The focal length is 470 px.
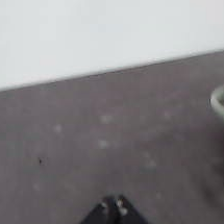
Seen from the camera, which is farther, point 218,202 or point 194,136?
point 194,136

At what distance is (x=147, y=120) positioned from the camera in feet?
2.014

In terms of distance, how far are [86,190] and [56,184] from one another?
3.7 centimetres

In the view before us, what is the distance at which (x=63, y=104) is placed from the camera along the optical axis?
69.9 cm

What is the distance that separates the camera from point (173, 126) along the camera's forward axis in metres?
0.589

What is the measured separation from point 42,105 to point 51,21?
0.154 metres

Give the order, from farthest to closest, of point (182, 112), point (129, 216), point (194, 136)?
point (182, 112) → point (194, 136) → point (129, 216)

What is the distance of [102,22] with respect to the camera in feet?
2.606

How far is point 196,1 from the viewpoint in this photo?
81.9 centimetres

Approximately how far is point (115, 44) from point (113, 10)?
58 millimetres

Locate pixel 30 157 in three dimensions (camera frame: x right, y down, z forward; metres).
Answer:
(-0.096, 0.054, 0.556)

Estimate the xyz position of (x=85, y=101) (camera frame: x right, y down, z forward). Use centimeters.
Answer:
(-3.9, -1.5, 70.1)

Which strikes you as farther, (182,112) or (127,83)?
(127,83)

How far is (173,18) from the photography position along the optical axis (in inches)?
32.42

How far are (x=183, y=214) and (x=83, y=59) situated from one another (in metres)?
0.444

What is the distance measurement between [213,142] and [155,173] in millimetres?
90

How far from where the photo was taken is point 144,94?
70.0cm

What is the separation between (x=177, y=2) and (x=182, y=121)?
11.54 inches

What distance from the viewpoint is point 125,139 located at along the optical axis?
0.574 m

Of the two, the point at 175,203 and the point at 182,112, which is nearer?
the point at 175,203

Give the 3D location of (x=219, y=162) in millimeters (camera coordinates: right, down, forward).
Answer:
(113, 54, 497)

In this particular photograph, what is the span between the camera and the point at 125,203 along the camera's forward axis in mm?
131

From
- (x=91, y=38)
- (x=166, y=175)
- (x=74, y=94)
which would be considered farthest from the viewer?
(x=91, y=38)
